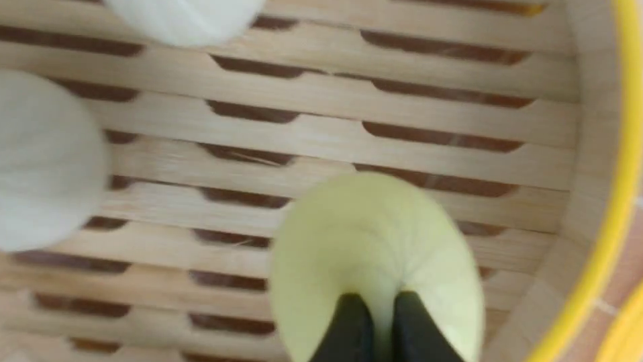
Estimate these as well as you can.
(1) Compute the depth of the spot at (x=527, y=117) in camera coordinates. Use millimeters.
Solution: Around 207 millimeters.
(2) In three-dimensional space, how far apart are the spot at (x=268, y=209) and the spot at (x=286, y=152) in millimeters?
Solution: 21 millimeters
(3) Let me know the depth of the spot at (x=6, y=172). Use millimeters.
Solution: Its depth is about 217 millimeters.
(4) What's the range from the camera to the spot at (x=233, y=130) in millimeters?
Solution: The spot at (x=233, y=130) sits about 218 millimeters away.
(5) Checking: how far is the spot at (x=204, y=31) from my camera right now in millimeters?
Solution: It's 215 millimeters away.
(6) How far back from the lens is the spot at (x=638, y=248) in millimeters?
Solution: 234 millimeters from the camera.
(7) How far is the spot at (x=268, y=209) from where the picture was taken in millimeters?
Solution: It's about 219 millimeters away.
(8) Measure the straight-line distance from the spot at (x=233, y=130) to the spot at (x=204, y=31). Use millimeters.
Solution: About 35 millimeters.
